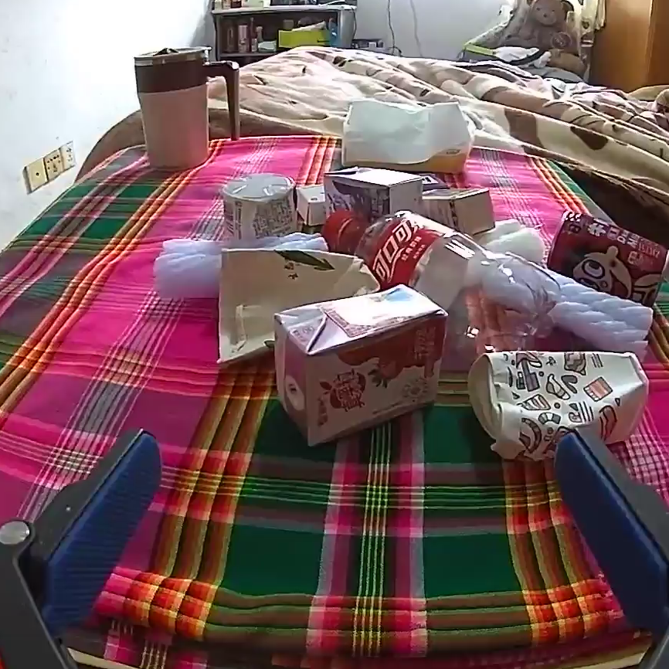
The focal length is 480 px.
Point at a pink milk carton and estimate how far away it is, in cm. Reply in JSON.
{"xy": [360, 362], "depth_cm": 19.7}
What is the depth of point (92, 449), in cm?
19.5
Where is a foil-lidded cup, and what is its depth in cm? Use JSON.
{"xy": [259, 208], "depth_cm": 29.7}
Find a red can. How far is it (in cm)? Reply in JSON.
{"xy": [607, 258], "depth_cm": 29.4}
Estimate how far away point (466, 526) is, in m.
0.175
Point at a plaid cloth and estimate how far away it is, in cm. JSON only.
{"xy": [286, 497], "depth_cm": 18.4}
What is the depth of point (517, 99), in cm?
102.7
